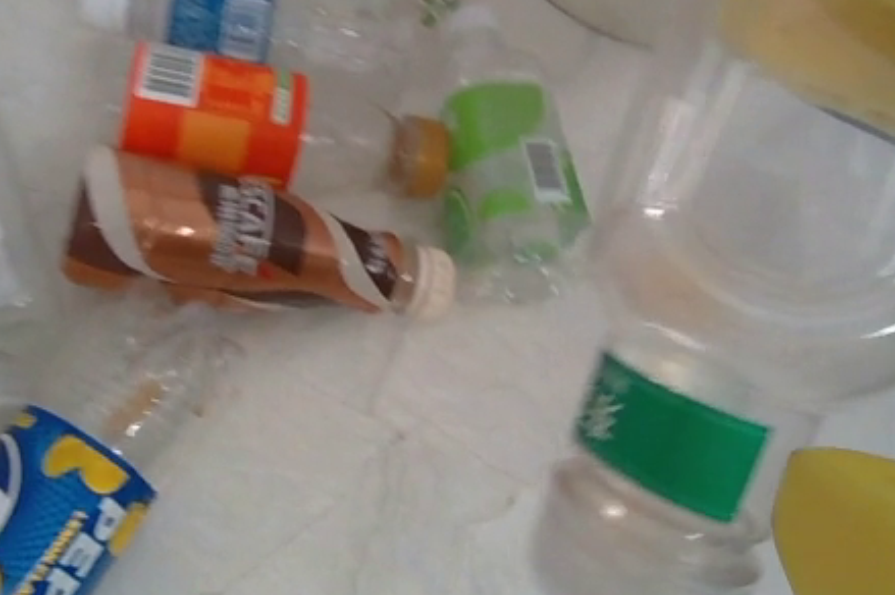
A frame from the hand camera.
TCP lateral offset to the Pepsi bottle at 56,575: Left: 9 cm.
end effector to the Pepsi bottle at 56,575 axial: 10 cm.
